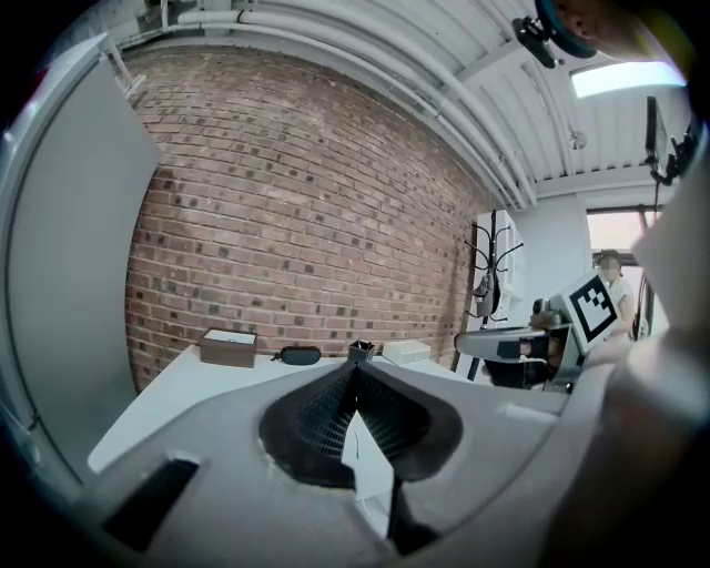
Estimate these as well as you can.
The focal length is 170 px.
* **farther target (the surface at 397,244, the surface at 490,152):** the surface at 490,152
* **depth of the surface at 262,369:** 52.2 cm
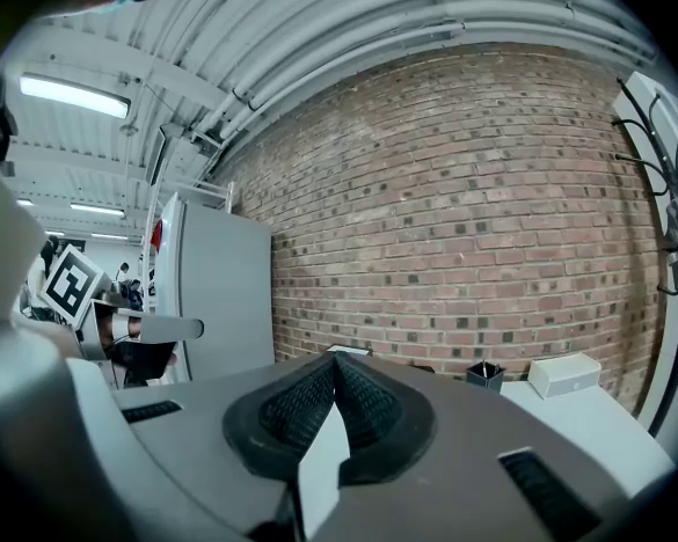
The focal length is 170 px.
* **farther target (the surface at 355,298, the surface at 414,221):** the surface at 355,298
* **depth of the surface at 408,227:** 67.8 cm
